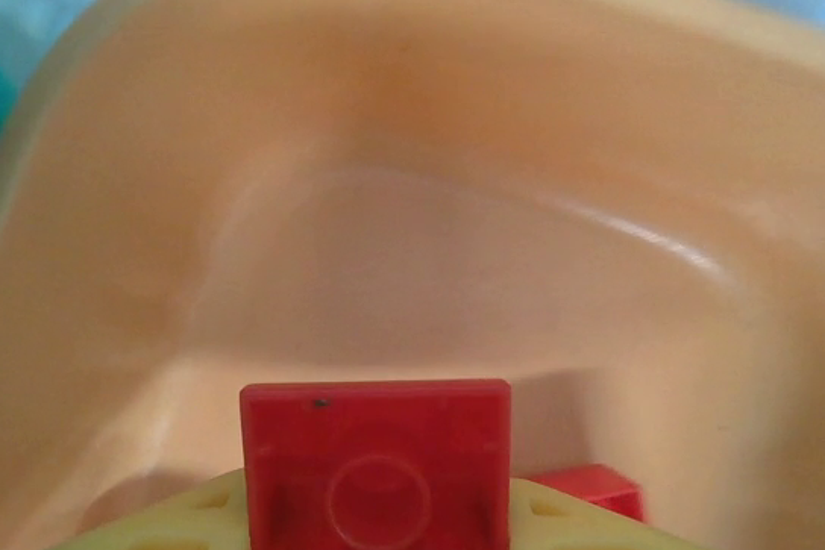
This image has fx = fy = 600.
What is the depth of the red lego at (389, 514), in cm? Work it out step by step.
Real size ≈ 2.9 cm
Opposite edges: (249, 514), (507, 514)
Size in pixels = 507 - 249 = 258 px
Distance = focal length × real size / size in pixels = 600 × 2.9 / 258 = 6.7 cm
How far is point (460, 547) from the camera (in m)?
0.068
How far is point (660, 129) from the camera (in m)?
0.111
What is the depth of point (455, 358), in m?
0.139
